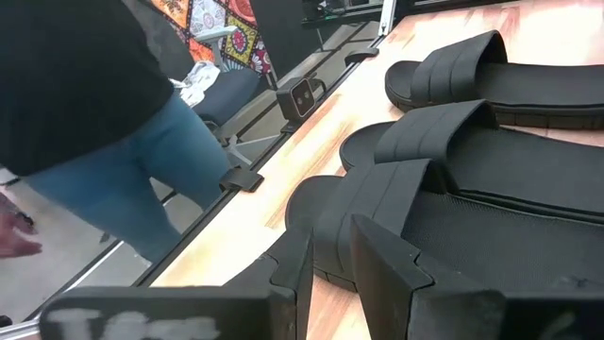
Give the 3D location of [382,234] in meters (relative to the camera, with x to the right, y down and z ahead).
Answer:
(0.023, 0.018, 0.086)

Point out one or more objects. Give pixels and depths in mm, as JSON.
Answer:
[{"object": "person", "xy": [104, 113], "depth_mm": 525}]

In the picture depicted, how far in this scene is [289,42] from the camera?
9.797 feet

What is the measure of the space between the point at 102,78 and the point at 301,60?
2885mm

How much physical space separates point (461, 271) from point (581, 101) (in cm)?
21.3

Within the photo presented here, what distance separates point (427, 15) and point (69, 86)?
67.7 centimetres

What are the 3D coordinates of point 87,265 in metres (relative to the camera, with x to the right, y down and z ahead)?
(-1.129, 0.497, 1.588)

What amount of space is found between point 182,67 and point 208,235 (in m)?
1.902

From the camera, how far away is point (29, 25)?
42.3 centimetres

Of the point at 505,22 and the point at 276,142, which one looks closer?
the point at 276,142

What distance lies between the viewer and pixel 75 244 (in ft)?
5.799

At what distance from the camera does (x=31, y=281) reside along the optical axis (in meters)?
1.616

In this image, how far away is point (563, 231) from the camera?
18.5 centimetres

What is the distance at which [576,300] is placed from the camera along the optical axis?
0.035m

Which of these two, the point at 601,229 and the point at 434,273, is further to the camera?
the point at 601,229

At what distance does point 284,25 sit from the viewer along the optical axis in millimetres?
2882

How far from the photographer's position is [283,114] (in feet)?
1.411

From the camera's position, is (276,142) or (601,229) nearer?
(601,229)
